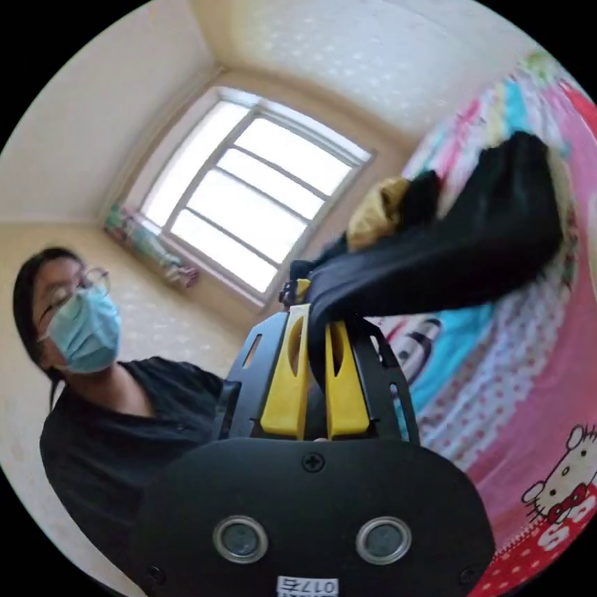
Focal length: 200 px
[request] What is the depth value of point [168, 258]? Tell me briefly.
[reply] In camera coordinates, point [168, 258] has a depth of 1.51 m.
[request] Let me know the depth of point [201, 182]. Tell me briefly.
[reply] Point [201, 182] lies at roughly 1.72 m from the camera.
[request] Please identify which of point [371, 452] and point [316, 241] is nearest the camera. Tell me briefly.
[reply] Weighing point [371, 452] against point [316, 241] for camera distance, the nearer is point [371, 452].
